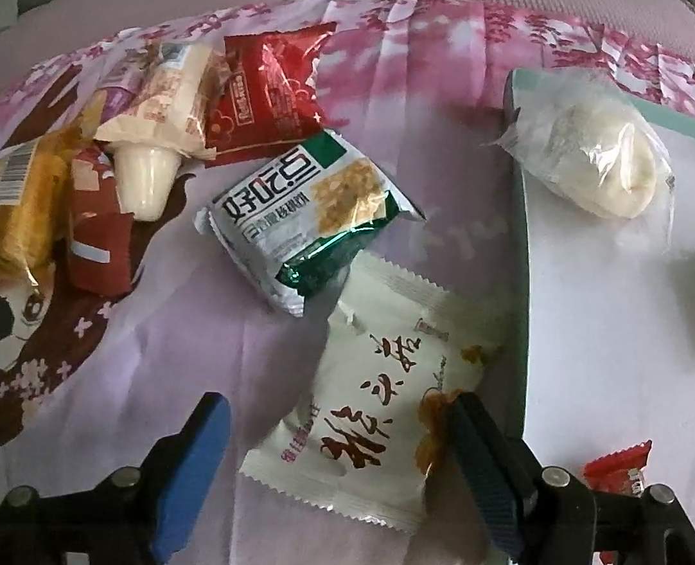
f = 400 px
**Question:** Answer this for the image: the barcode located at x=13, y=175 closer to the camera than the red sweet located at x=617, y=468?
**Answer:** no

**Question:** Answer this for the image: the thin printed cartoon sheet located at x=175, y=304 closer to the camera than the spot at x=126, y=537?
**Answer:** no

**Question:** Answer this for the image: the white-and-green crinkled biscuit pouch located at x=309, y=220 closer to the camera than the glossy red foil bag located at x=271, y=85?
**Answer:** yes

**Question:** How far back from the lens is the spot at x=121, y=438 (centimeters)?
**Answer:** It's about 14.1 centimeters away.

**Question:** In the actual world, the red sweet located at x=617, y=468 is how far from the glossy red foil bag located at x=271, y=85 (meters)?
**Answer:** Just about 0.219 meters.

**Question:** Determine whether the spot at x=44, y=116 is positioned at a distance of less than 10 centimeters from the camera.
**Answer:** no

